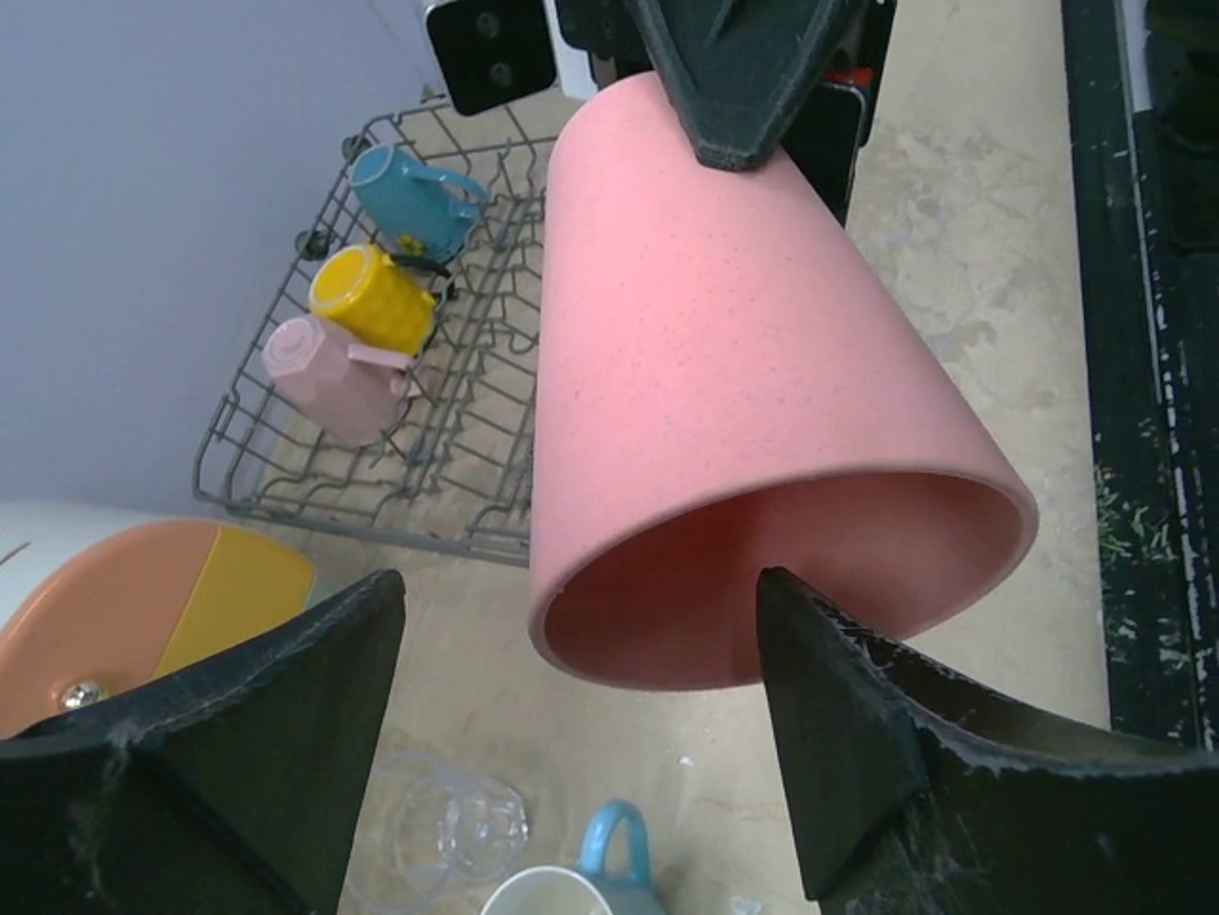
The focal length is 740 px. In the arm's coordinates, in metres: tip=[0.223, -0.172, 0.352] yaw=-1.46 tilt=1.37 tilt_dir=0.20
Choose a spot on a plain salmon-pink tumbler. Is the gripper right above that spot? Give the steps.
Plain salmon-pink tumbler: pixel (747, 410)
Going straight down, the gripper lands at: (583, 592)
Gap right in the image ~ 0.046 m
Gap up in the image ~ 0.007 m
Image right, in the arm's axes = (cos(yaw), sin(yaw)) = (cos(-1.46), sin(-1.46)) = (0.111, -0.994)
Image up, in the arm's axes = (-sin(yaw), cos(yaw)) = (0.994, 0.111)
Move = gap right * image right + gap up * image up = 0.046 * (0.111, -0.994) + 0.007 * (0.994, 0.111) = (0.012, -0.045) m
Goal = tip + move = (0.223, -0.172) + (0.012, -0.045) = (0.235, -0.217) m
Length of the move = sqrt(0.012**2 + (-0.045)**2) = 0.047 m
Lined up (within 0.02 m)? 0.047 >= 0.02, so no
